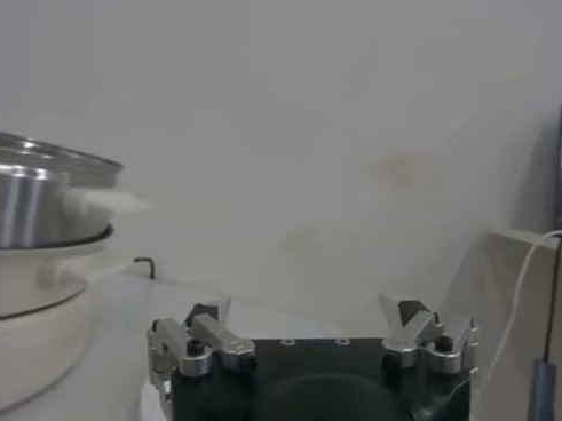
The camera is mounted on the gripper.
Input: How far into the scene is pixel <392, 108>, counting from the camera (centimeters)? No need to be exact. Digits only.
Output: 71
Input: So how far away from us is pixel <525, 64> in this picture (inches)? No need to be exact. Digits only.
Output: 28
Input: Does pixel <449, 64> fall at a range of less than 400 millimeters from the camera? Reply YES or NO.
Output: NO
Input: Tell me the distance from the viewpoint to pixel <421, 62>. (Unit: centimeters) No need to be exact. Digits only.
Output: 70
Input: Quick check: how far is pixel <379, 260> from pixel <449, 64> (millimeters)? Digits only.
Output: 393
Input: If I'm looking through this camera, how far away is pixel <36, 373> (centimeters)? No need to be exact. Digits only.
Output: 33
